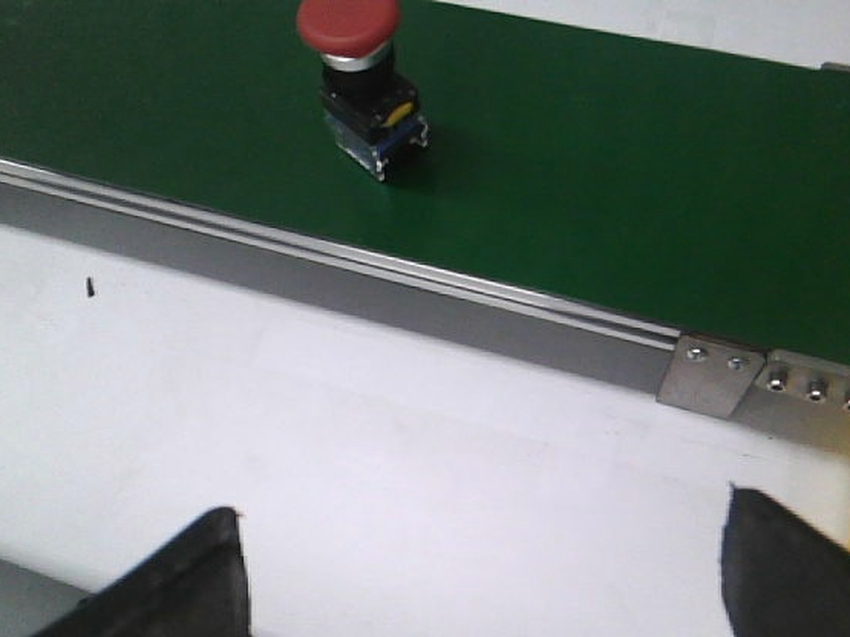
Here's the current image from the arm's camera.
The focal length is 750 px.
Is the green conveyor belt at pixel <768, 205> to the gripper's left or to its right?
right
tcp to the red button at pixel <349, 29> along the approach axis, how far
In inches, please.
7.8 in
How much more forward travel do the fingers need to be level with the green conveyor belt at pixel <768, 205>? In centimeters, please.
22.1 cm
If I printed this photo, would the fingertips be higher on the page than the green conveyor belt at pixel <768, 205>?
no
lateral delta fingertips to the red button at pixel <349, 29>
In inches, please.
2.0 in to the left
